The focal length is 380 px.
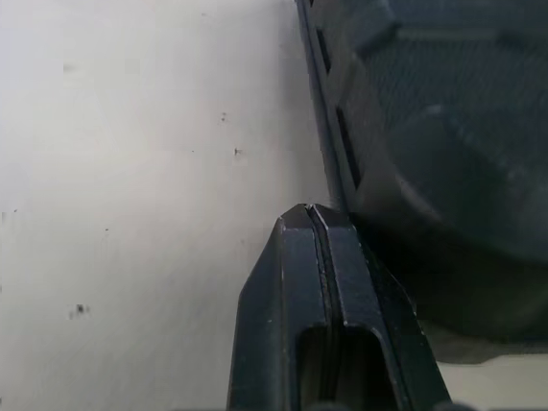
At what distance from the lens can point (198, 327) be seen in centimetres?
10.5

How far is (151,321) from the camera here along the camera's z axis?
0.106m

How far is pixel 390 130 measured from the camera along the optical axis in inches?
2.86

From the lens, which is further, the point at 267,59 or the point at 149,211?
the point at 267,59

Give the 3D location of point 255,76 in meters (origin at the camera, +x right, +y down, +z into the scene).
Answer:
(-0.008, -0.059, 0.170)

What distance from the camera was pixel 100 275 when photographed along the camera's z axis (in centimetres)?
11.4

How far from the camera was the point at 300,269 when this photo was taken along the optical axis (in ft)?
0.214

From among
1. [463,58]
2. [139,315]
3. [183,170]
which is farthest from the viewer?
[183,170]

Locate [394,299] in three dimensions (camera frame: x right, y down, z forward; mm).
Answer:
(21, 16, 64)

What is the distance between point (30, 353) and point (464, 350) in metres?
0.108

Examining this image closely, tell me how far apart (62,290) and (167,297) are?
0.032m

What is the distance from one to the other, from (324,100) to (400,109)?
0.134 feet

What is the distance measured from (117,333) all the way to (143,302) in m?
0.011

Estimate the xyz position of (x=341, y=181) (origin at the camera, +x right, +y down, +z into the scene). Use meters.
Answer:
(0.017, -0.006, 0.094)

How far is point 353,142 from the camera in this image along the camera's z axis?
92 mm

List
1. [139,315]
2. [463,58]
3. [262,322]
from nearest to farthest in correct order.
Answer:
[262,322], [463,58], [139,315]

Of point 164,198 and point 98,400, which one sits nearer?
point 98,400

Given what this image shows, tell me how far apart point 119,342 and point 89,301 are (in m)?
0.016

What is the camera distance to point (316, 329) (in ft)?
0.191

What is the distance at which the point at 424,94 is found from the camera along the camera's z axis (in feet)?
0.254

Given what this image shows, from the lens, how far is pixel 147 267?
11.6 centimetres

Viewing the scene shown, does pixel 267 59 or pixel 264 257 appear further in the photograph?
pixel 267 59
